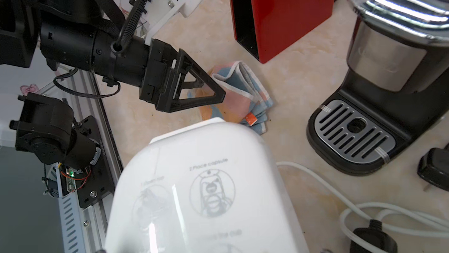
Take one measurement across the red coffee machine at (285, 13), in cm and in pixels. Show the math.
True size: about 20.5 cm
Endpoints: (232, 13), (331, 13)
Size in the image = 331 - 232 = 99 px
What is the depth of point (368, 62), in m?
0.18
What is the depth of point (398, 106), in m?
0.28
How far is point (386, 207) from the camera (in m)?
0.28
